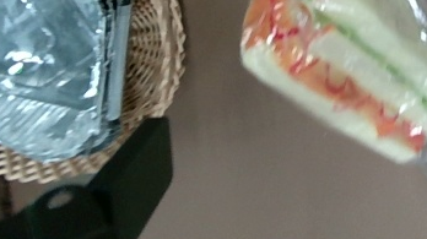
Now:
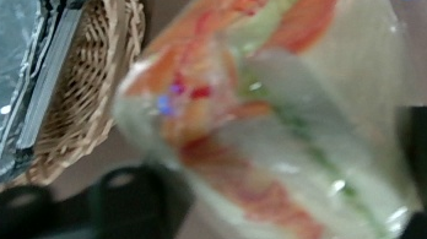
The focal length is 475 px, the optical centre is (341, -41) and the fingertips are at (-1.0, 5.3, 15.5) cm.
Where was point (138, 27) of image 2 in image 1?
[176, 10]
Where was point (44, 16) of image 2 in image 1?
[105, 15]
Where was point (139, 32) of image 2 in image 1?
[178, 13]
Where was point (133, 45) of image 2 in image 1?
[176, 25]
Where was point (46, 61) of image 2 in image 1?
[114, 50]
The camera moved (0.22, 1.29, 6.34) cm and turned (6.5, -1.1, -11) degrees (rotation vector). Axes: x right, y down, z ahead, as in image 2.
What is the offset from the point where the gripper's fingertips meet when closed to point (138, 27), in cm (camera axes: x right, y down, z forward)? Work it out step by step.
Same point in image 1: (176, 10)
Lens distortion: small
With the camera's turn undone = (176, 10) rotated by (-6.5, 1.1, 11) degrees = (172, 32)
Parallax in x = 172 − 138 = 34 px
Pixels from centre = 172 − 341 = -169 px
Depth = (focal length × move right − pixels from centre × move ahead) / parallax = (475 × 0.22 − (-169) × 6.34) / 34 = (104.5 − (-1071.46)) / 34 = 1175.96 / 34 = 34.6 cm
Right of the camera ≈ -15.0 cm
Down from the camera ≈ 5.0 cm
From the fingertips = (right, down, depth) − fingertips = (-15.0, 5.0, 34.6) − (-1.0, 5.3, 15.5) = (-14.0, -0.3, 19.1) cm
If I closed now, would that point be between the fingertips? no
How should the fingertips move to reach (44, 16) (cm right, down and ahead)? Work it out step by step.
Same point in image 1: (105, 15)
Lens distortion: small
With the camera's turn undone = (105, 15) rotated by (-6.5, 1.1, 11) degrees = (101, 24)
Parallax in x = 101 − 44 = 57 px
Pixels from centre = 101 − 341 = -240 px
Depth = (focal length × move right − pixels from centre × move ahead) / parallax = (475 × 0.22 − (-240) × 6.34) / 57 = (104.5 − (-1521.6)) / 57 = 1626.1 / 57 = 28.5 cm
Right of the camera ≈ -18.1 cm
Down from the camera ≈ 3.5 cm
From the fingertips = (right, down, depth) − fingertips = (-18.1, 3.5, 28.5) − (-1.0, 5.3, 15.5) = (-17.1, -1.8, 13.0) cm
If I closed now, would that point be between the fingertips? no
